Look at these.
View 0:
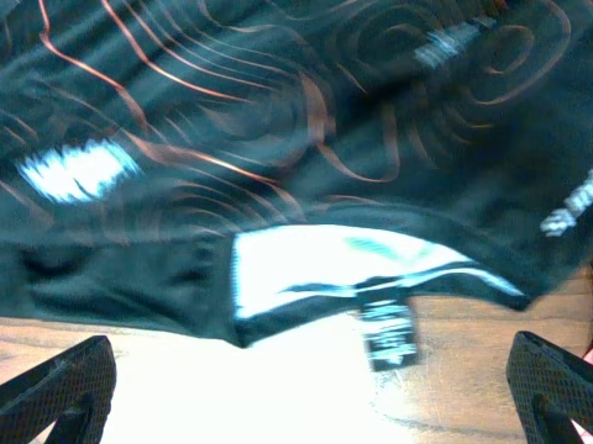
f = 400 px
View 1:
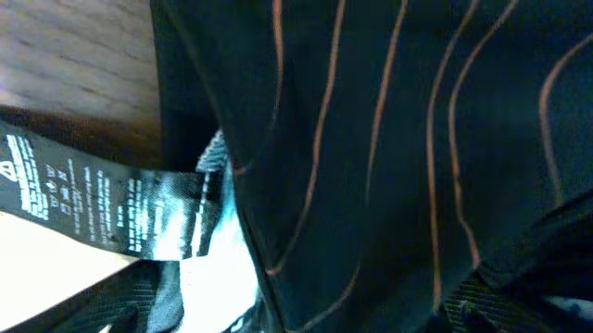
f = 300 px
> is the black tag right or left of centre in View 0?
right
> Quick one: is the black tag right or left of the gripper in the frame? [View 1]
left
